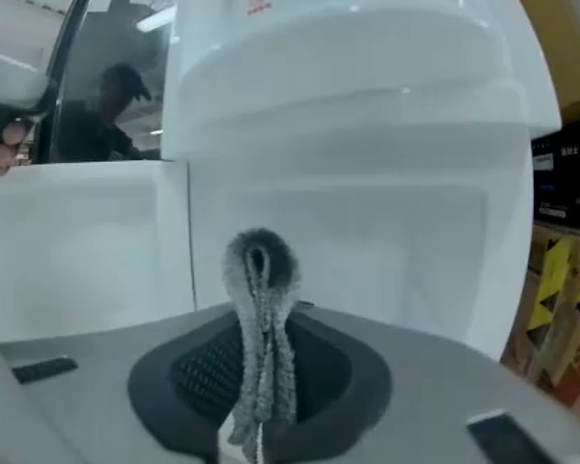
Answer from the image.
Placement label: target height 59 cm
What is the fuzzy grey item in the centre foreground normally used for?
Wiping or cleaning surfaces

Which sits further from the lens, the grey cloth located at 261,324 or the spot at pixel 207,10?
the spot at pixel 207,10

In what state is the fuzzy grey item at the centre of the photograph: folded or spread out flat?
Folded

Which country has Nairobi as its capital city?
Kenya

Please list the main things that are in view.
Grey cloth, white panels, dark reflective glass, person's reflection, fingers, yellow and black tape

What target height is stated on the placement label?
59 cm

